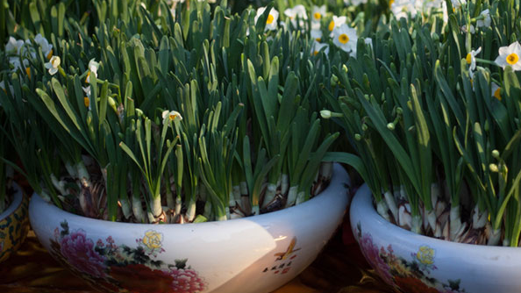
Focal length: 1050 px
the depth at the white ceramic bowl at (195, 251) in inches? Roughly 44.8 inches
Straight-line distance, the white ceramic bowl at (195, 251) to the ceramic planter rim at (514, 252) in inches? Roughly 13.5 inches
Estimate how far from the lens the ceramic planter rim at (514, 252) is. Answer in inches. Roughly 42.0 inches
